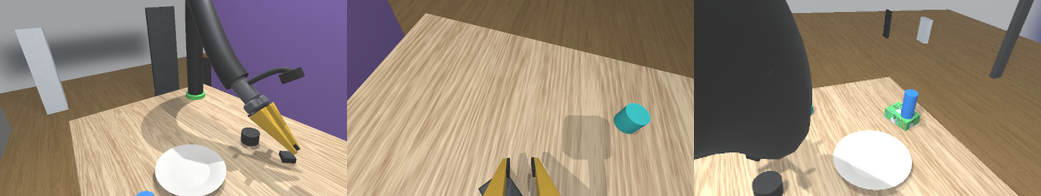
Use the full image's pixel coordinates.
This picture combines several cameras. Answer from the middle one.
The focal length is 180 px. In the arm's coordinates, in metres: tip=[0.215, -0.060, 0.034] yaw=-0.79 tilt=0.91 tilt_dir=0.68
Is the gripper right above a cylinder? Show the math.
Cylinder: pixel (631, 118)
Going straight down, the gripper lands at: (515, 171)
Error right in the image ≈ 0.139 m
Error up in the image ≈ 0.057 m
Image right, in the arm's axes = (cos(yaw), sin(yaw)) = (cos(-0.79), sin(-0.79)) = (0.704, -0.710)
Image up, in the arm's axes = (-sin(yaw), cos(yaw)) = (0.710, 0.704)
Move = error right * image right + error up * image up = 0.139 * (0.704, -0.710) + 0.057 * (0.710, 0.704) = (0.138, -0.059) m
Goal = tip + move = (0.215, -0.060) + (0.138, -0.059) = (0.353, -0.119) m
Length of the move = sqrt(0.138^2 + (-0.059)^2) = 0.150 m
Lined up (within 0.02 m)? 0.150 >= 0.02, so no
